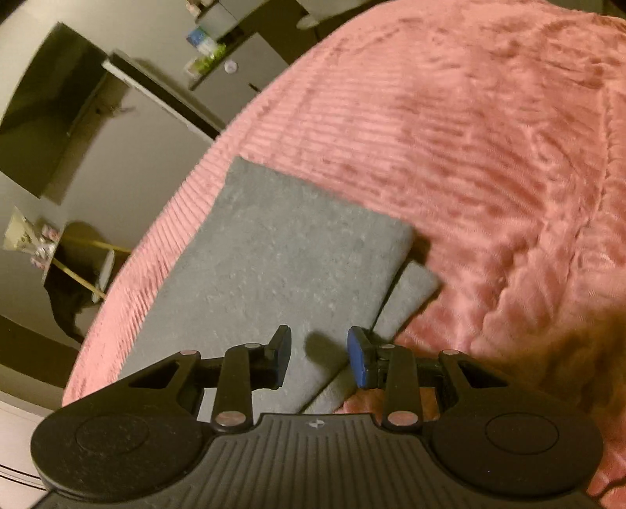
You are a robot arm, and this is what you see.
<question>For the surface at <81, 365> and the surface at <536, 364>, which is farther from the camera?</question>
<answer>the surface at <81, 365></answer>
<question>The surface at <265, 178> or the surface at <409, 237>: which one is nearer the camera?</question>
<answer>the surface at <409, 237></answer>
<question>Would you say the surface at <508, 298> sits under 0.072 metres away from the camera?</question>
<answer>no</answer>
<question>Compute the depth of the surface at <192, 146> in camera coordinates. I need it in m.</question>
<answer>1.581 metres</answer>
